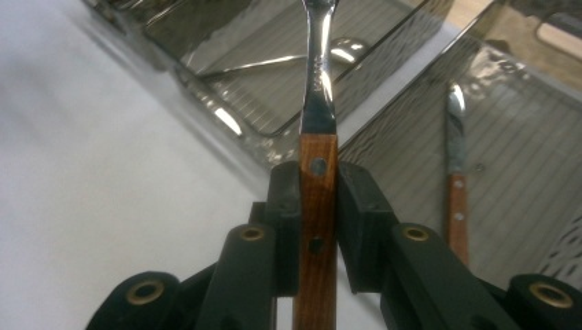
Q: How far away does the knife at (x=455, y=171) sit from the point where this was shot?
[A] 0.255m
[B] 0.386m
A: [A] 0.255m
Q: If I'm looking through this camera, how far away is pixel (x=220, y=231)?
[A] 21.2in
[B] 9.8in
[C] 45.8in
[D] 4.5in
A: [B] 9.8in
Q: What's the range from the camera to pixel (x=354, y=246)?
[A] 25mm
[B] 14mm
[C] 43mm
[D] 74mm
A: [D] 74mm
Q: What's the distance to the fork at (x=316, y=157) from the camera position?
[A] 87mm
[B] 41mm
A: [A] 87mm
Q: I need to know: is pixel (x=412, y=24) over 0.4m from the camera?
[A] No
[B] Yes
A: [A] No
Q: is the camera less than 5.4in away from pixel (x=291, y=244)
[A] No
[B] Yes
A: [B] Yes
